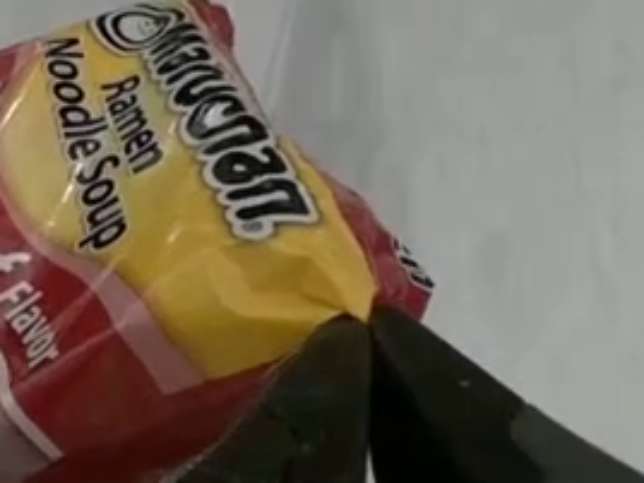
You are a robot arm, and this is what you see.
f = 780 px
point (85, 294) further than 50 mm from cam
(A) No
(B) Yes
B
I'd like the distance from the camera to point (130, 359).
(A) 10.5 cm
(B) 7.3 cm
A
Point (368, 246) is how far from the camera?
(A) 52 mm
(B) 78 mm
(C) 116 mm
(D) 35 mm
C
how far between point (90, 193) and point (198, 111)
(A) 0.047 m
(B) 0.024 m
B
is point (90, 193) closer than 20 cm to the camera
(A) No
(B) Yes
B
